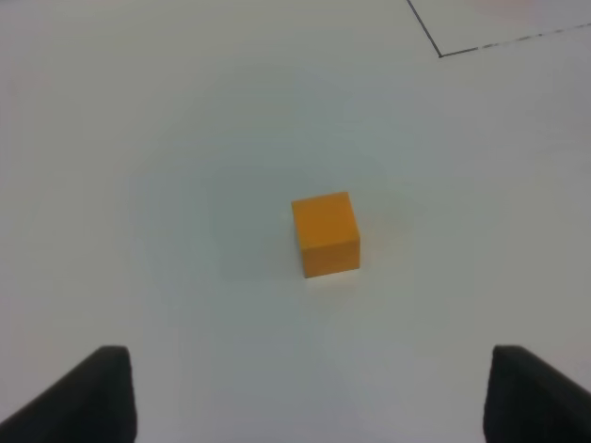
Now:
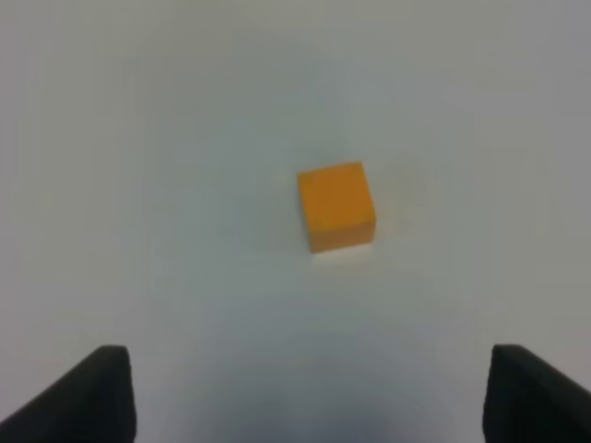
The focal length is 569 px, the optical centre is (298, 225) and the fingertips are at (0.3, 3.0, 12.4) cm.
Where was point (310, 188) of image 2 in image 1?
[302, 213]
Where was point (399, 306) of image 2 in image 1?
[386, 321]
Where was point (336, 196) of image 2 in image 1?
[323, 218]
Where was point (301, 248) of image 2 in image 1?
[295, 274]
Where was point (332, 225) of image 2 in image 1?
[320, 242]
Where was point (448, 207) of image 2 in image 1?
[426, 236]
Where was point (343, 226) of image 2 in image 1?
[330, 243]
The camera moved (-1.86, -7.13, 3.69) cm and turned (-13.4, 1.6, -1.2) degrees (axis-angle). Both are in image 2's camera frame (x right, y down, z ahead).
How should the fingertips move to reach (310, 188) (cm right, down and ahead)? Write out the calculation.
Same point in image 1: (302, 213)
Lens distortion: small
With the camera's turn undone = (302, 213) rotated by (13.4, -1.6, 1.2) degrees = (288, 77)
Parallax in y = 77 - 188 = -111 px
Pixels from centre = 77 - 225 = -148 px
Depth = (focal length · move down - pixels from centre · move ahead) / parallax = (569 · (-7.13) - (-148) · 3.69) / (-111) = (-4056.97 - (-546.12)) / (-111) = -3510.85 / (-111) = 31.6 cm
Right of the camera = (x - centre x) · depth / focal length = (310 - 298) · 31.6 / 569 = 0.7 cm
Down from the camera = (y - centre y) · depth / focal length = (188 - 225) · 31.6 / 569 = -2.1 cm
Offset = (right, down, depth) - fingertips = (0.7, -2.1, 31.6) - (0.3, 3.0, 12.4) = (0.4, -5.1, 19.2) cm
Between the fingers? no
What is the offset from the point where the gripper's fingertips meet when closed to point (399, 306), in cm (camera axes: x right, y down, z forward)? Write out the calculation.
Same point in image 1: (386, 321)
Lens distortion: small
With the camera's turn undone = (386, 321) rotated by (13.4, -1.6, 1.2) degrees = (368, 188)
Parallax in y = 188 - 306 = -118 px
Pixels from centre = 188 - 225 = -37 px
Depth = (focal length · move down - pixels from centre · move ahead) / parallax = (569 · (-7.13) - (-37) · 3.69) / (-118) = (-4056.97 - (-136.53)) / (-118) = -3920.44 / (-118) = 33.2 cm
Right of the camera = (x - centre x) · depth / focal length = (399 - 298) · 33.2 / 569 = 5.9 cm
Down from the camera = (y - centre y) · depth / focal length = (306 - 225) · 33.2 / 569 = 4.7 cm
Offset = (right, down, depth) - fingertips = (5.9, 4.7, 33.2) - (0.3, 3.0, 12.4) = (5.6, 1.7, 20.8) cm
Between the fingers? no
